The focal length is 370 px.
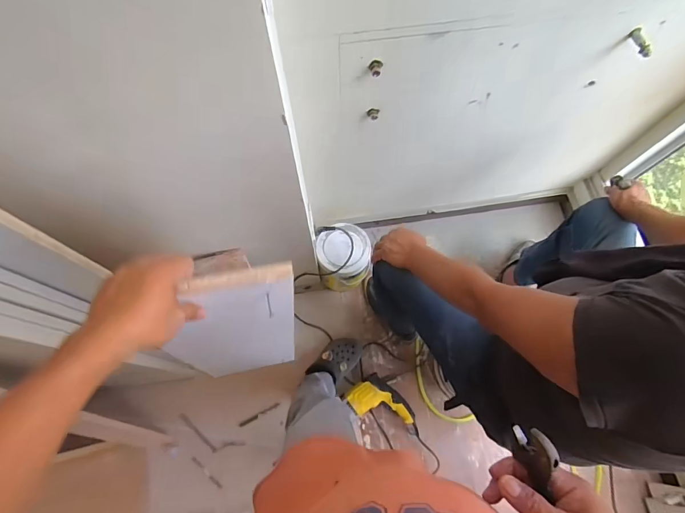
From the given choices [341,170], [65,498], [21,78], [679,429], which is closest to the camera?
[679,429]

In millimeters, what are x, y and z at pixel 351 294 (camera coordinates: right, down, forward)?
(33, 134, 1316)

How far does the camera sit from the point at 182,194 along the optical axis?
105.8 cm

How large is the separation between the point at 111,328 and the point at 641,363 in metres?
0.503

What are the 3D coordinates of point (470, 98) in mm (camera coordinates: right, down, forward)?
(289, -356, 841)

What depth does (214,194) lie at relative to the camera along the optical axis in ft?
3.597

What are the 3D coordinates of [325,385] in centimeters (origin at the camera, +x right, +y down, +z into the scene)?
(-5.0, 38.0, 109.7)

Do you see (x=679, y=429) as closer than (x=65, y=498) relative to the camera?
Yes

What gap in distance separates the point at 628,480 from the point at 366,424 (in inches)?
32.54

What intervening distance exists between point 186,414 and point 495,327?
100.2cm

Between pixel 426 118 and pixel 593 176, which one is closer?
pixel 426 118

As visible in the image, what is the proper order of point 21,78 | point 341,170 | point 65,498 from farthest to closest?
point 341,170 → point 65,498 → point 21,78

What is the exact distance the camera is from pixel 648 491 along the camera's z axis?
111.9 cm

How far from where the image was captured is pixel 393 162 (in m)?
1.024

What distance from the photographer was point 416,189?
115.2cm

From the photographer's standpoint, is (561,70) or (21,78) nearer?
(21,78)

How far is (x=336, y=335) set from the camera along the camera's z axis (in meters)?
1.275

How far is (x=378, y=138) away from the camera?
93.3cm

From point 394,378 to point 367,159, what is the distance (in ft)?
2.341

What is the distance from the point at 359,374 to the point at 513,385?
2.068 ft

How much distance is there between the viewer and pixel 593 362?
1.309 ft

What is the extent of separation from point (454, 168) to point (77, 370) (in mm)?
1007

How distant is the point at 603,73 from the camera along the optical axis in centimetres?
80.8
